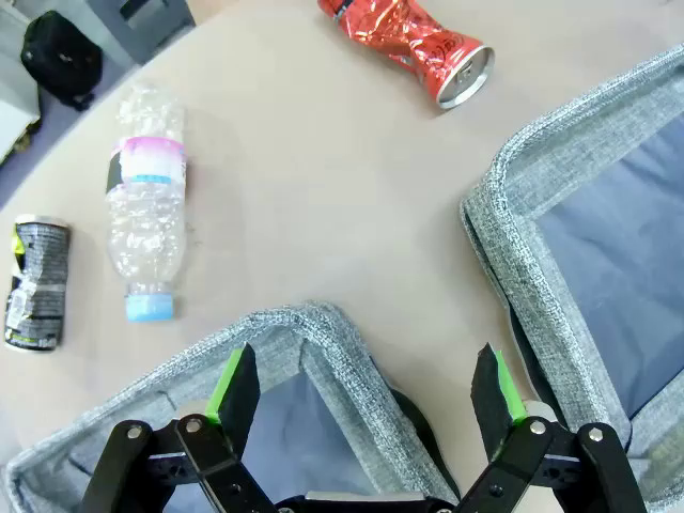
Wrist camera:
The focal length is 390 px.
viewer distance to the dark can at 35,283:
23.8cm
real distance the spot at 561,79 to the dark can at 35,283:
43.2cm
d(the black bag at 59,55, the crushed red can at 410,44):
167.5cm
viewer distance to the crushed red can at 410,44:
20.5cm
the black bag at 59,55 range from camera:
110.9cm
camera range to the spot at 155,207:
22.8cm
Euclidean the spot at 398,281–the spot at 170,56:
27.1cm
